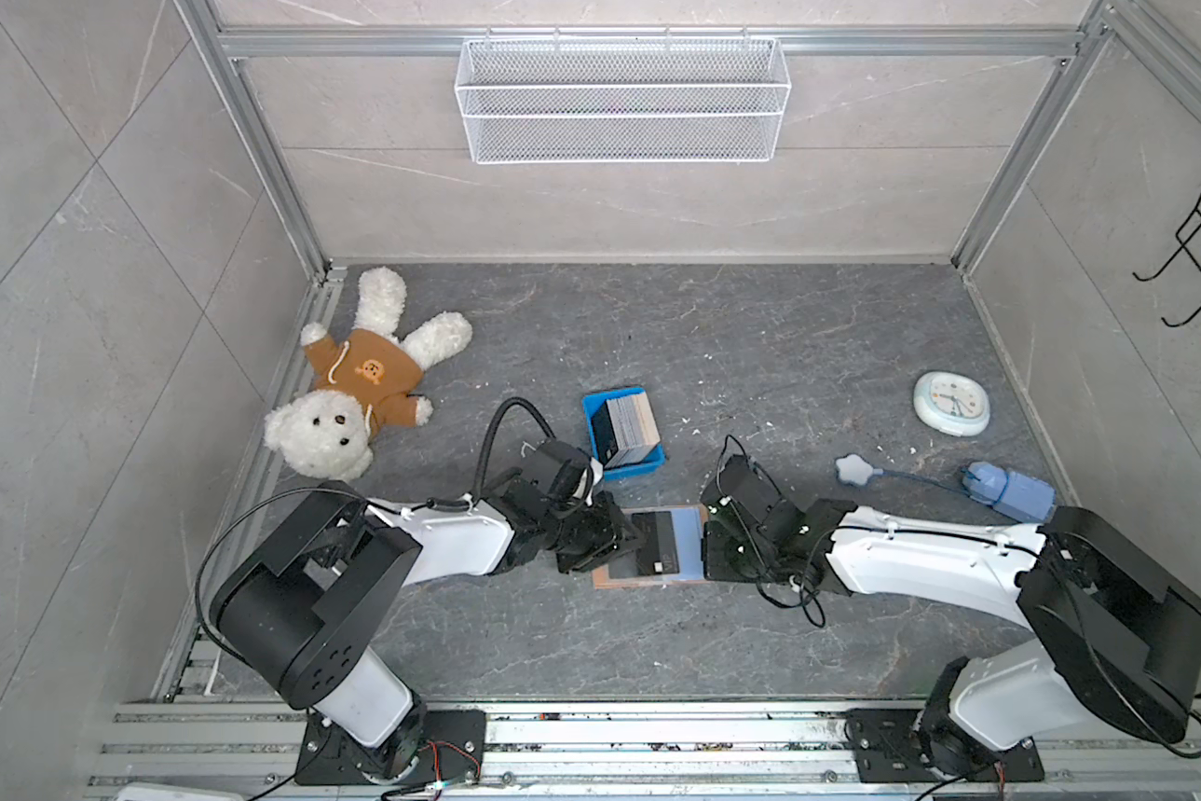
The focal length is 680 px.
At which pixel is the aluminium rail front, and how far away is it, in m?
(591, 774), 0.740 m
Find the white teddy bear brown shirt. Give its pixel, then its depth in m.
(365, 377), 0.974 m
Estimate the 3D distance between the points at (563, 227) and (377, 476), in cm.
51.9
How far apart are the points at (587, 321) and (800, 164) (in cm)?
43.5
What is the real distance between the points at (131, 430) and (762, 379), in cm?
85.0
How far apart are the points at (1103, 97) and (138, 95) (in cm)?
125.8
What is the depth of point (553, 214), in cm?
118.6
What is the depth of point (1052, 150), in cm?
105.5
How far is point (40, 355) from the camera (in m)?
0.665
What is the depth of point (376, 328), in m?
1.035
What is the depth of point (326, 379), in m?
0.958
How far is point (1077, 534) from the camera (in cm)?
47.2
